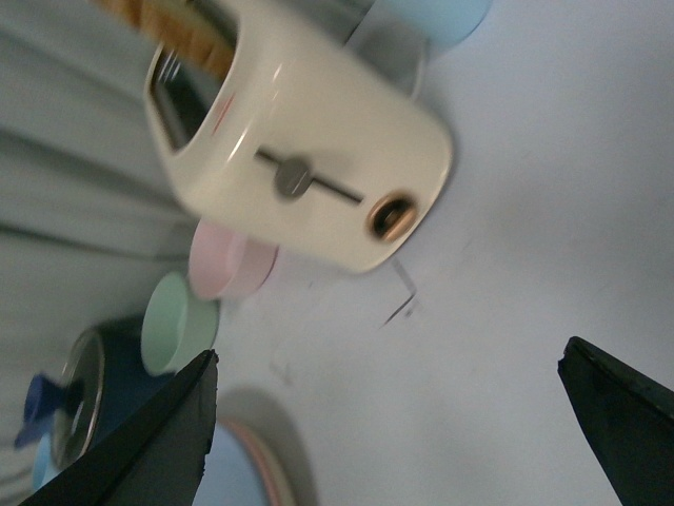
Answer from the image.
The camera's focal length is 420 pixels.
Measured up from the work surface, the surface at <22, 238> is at 20 centimetres.
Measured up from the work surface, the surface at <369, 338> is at 0 centimetres.
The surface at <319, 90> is 13 centimetres above the work surface.
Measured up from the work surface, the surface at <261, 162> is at 14 centimetres.
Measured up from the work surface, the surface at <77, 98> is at 20 centimetres.
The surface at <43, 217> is 19 centimetres above the work surface.
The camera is 25 centimetres above the work surface.
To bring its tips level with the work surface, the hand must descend 17 centimetres.
